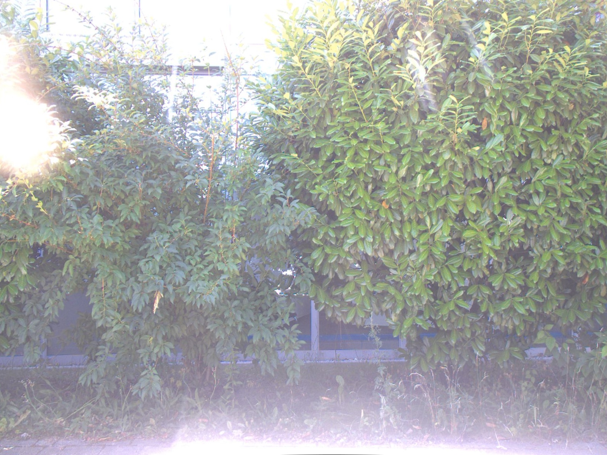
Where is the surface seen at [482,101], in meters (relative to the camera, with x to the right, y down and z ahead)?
(1.22, -0.82, 4.11)

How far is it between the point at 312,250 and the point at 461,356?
54.5 inches

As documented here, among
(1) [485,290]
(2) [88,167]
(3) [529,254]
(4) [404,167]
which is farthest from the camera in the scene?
(3) [529,254]

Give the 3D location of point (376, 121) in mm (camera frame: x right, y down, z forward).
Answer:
(483, -666, 4030)

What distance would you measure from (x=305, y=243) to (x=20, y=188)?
2.11 metres

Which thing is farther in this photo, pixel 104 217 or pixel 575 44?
pixel 575 44

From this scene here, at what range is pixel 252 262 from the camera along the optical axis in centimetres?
425

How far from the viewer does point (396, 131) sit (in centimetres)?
397

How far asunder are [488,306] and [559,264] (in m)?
0.59

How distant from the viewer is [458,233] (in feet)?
13.9

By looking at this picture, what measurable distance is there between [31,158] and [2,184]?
0.22m

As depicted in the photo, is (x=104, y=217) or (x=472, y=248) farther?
(x=472, y=248)

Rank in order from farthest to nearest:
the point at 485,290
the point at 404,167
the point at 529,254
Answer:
the point at 529,254 > the point at 485,290 > the point at 404,167

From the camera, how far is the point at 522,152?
4073 millimetres

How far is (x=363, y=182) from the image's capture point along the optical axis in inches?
165

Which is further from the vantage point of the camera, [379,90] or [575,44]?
[575,44]

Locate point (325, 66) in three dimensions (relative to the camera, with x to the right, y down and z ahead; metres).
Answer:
(0.15, -1.06, 4.22)

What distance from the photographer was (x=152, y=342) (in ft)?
13.2

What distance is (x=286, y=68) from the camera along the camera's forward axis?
4.74 m

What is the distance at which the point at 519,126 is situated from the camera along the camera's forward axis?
4.04m

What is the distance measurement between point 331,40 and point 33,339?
2.93 m

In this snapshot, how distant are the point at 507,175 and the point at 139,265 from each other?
2.54 meters

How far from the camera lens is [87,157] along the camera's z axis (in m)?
3.76
